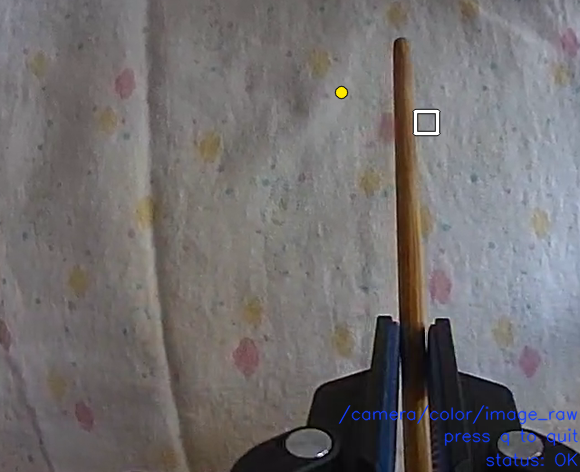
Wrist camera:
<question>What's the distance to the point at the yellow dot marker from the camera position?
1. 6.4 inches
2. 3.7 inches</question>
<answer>1</answer>
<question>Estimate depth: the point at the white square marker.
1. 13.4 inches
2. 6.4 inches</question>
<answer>2</answer>
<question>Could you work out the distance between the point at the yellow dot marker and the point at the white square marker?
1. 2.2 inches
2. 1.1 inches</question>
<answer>2</answer>
